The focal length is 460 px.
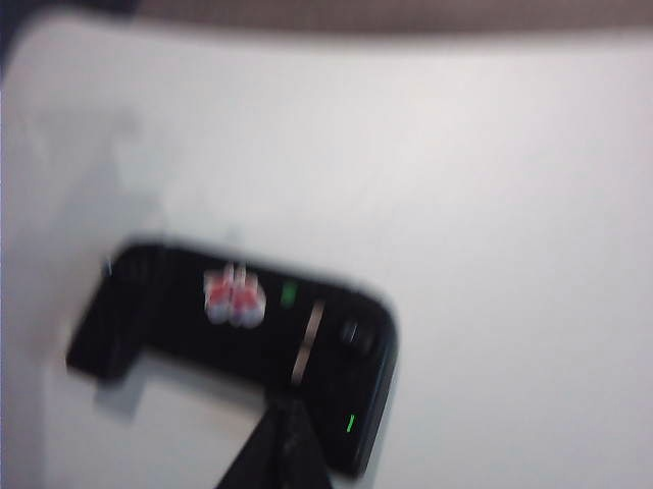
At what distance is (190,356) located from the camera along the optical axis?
0.31 m

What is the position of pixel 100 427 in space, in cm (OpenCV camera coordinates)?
(-17.8, 14.2, 35.8)

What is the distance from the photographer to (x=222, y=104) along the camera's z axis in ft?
1.30

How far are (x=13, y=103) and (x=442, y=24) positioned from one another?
3.412 ft

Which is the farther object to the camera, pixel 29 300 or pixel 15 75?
pixel 15 75

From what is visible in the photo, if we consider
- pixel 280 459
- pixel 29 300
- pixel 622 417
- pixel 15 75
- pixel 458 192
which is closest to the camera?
pixel 280 459

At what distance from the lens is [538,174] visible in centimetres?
29.8

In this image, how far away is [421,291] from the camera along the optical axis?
0.30 m

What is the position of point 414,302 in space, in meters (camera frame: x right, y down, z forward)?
(0.054, 0.039, 0.303)

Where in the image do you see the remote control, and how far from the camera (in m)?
(183,316), 0.319 m

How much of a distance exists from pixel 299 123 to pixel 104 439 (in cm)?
28.6

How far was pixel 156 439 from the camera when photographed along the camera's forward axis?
34.0 centimetres

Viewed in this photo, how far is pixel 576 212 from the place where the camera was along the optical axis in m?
0.28

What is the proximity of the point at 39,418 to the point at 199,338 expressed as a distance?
7.18 inches

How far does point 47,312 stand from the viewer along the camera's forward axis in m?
0.40

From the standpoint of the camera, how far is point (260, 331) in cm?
30.2

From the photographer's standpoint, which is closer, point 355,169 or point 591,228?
point 591,228
